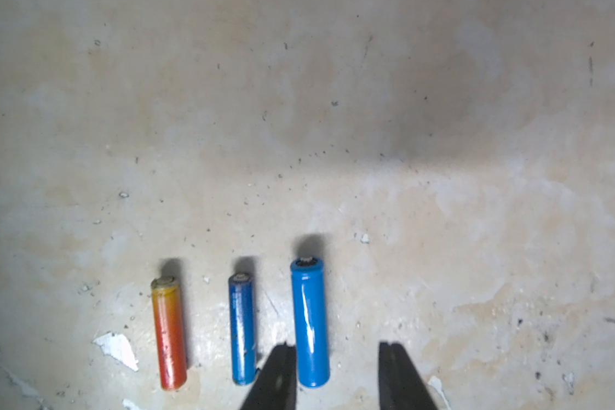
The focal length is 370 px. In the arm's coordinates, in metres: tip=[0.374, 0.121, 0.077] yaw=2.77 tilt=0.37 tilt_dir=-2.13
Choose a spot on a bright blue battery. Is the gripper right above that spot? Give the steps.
Bright blue battery: pixel (309, 284)
Spot straight below the gripper: (313, 280)
Error right in the picture ≈ -0.002 m
Error up in the picture ≈ -0.002 m
Picture right, in the arm's axes = (cos(yaw), sin(yaw)) = (cos(2.77), sin(2.77)) = (-0.932, 0.363)
Picture up, in the arm's axes = (-sin(yaw), cos(yaw)) = (-0.363, -0.932)
Move = error right × picture right + error up × picture up = -0.002 × (-0.932, 0.363) + (-0.002) × (-0.363, -0.932) = (0.003, 0.001) m
Target = tip + move = (0.374, 0.121) + (0.003, 0.001) = (0.377, 0.122) m
Distance to move = √(0.003² + 0.001²) = 0.003 m
Lined up (within 0.02 m)? 0.003 < 0.02, so yes
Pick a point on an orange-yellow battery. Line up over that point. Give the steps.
Orange-yellow battery: pixel (166, 284)
Spot straight below the gripper: (313, 280)
Error right in the picture ≈ -0.058 m
Error up in the picture ≈ -0.002 m
Picture right, in the arm's axes = (cos(yaw), sin(yaw)) = (cos(2.77), sin(2.77)) = (-0.932, 0.363)
Picture up, in the arm's axes = (-sin(yaw), cos(yaw)) = (-0.363, -0.932)
Move = error right × picture right + error up × picture up = -0.058 × (-0.932, 0.363) + (-0.002) × (-0.363, -0.932) = (0.055, -0.019) m
Target = tip + move = (0.374, 0.121) + (0.055, -0.019) = (0.429, 0.102) m
Distance to move = √(0.055² + (-0.019)²) = 0.058 m
Lined up before moving (within 0.02 m)? 0.058 ≥ 0.02, so no
